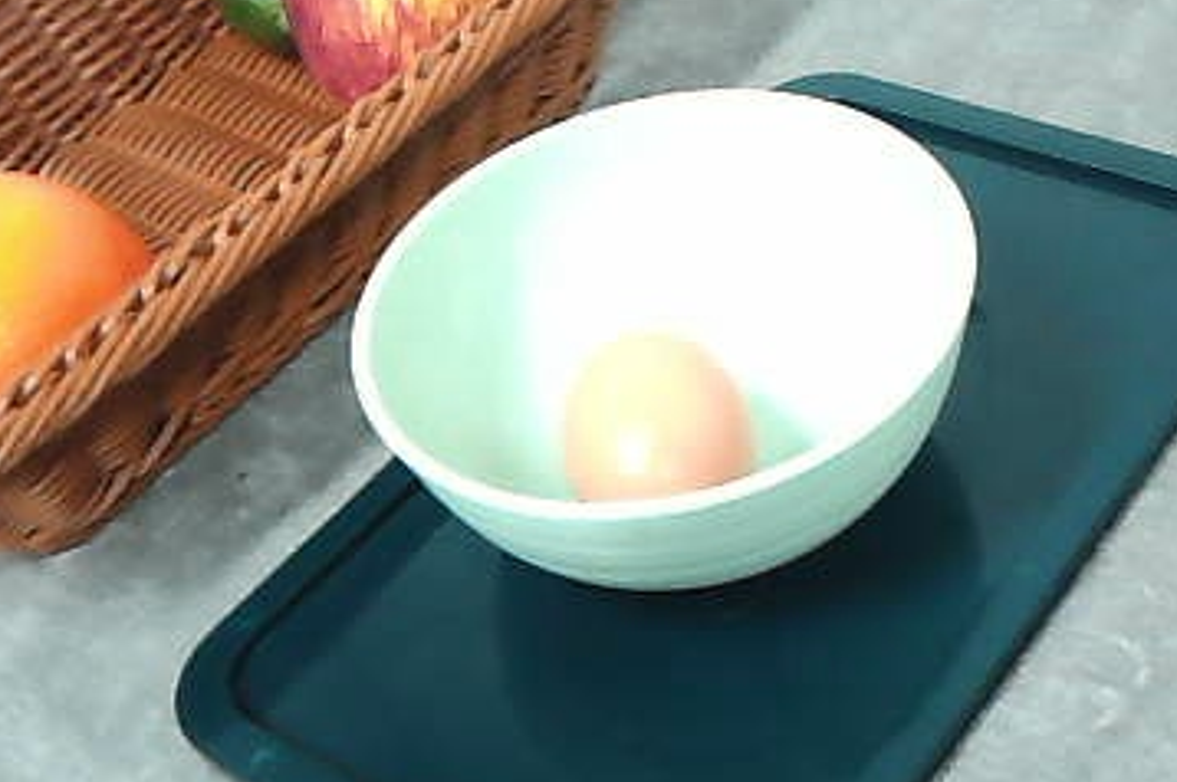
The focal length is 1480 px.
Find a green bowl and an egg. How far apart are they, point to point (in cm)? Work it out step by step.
Green bowl: at (777, 228), depth: about 35.8 cm
Egg: at (652, 415), depth: about 34.6 cm
Difference across the image: about 5.5 cm
Depth difference = 35.8 - 34.6 = 1.2 cm
Distance = sqrt(difference across the image^2 + depth difference^2) = sqrt(5.5^2 + 1.2^2) = 5.6 cm
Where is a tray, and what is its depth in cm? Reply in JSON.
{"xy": [580, 767], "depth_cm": 31.4}
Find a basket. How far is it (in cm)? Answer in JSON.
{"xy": [70, 54], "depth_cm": 46.9}
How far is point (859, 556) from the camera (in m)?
0.337
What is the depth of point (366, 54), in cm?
41.1
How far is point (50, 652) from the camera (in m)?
0.361
